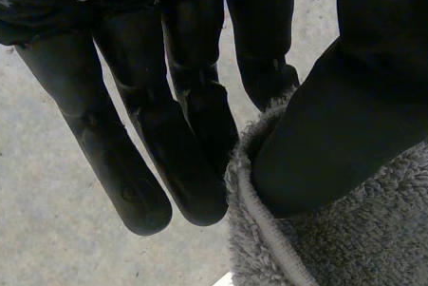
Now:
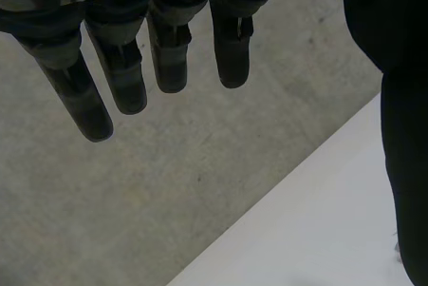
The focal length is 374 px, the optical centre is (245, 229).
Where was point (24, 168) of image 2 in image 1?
out of view
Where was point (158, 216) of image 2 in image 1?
out of view
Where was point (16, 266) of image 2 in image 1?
out of view
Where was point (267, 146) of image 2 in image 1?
[209, 241]
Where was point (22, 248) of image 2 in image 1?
out of view
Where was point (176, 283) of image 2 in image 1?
out of view
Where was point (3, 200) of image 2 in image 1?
out of view
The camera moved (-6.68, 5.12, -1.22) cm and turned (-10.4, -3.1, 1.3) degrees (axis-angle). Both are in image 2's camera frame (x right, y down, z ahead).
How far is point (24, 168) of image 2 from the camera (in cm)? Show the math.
In image 1: out of view, so can't triangulate
Estimated depth: about 58.3 cm
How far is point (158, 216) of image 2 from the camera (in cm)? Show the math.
In image 1: out of view, so can't triangulate
Estimated depth: about 64.6 cm
